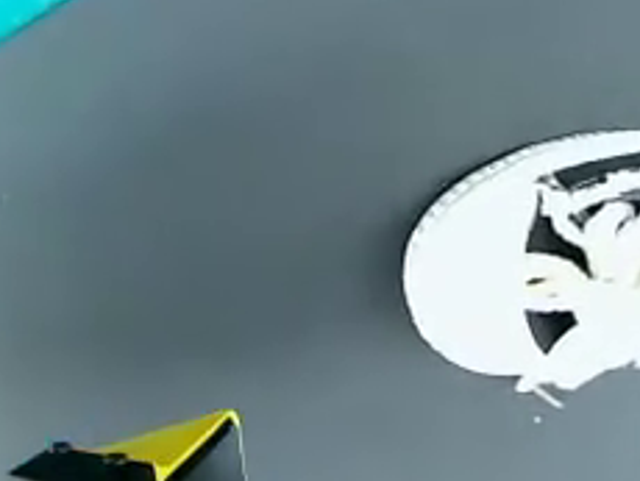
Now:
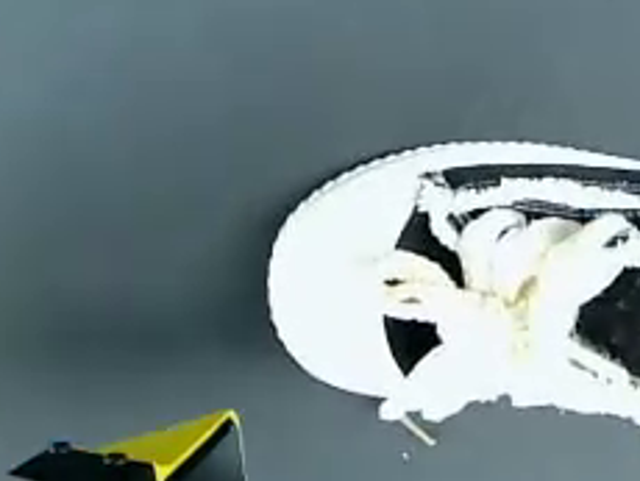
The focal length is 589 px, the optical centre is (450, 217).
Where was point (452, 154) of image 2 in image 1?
[558, 152]
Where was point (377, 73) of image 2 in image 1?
[469, 86]
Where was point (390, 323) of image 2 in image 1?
[532, 316]
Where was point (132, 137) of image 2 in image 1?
[246, 178]
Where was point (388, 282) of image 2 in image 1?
[529, 282]
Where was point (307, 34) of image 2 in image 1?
[398, 59]
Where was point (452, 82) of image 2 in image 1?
[538, 84]
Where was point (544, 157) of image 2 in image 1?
[637, 145]
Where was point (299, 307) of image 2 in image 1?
[438, 308]
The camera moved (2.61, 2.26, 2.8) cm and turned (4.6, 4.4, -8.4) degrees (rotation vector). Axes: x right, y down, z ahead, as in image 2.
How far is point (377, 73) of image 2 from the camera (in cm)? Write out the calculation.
Same point in image 1: (469, 86)
Lens distortion: small
With the camera's turn undone = (469, 86) rotated by (-4.6, -4.4, 8.4) degrees = (439, 136)
Shift in y = 136 − 73 = 63 px
Pixels from centre = 136 − 217 = -81 px
Depth = (focal length × move down − pixels from centre × move ahead) ÷ shift = (589 × 2.26 − (-81) × 2.8) ÷ 63 = (1331.14 − (-226.8)) ÷ 63 = 1557.94 ÷ 63 = 24.7 cm
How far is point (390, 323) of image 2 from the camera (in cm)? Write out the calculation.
Same point in image 1: (532, 316)
Lens distortion: small
With the camera's turn undone = (532, 316) rotated by (-4.6, -4.4, 8.4) degrees = (469, 372)
Shift in x = 469 − 390 = 79 px
Pixels from centre = 469 − 450 = 19 px
Depth = (focal length × move right − pixels from centre × move ahead) ÷ shift = (589 × 2.61 − 19 × 2.8) ÷ 79 = (1537.29 − 53.2) ÷ 79 = 1484.09 ÷ 79 = 18.8 cm
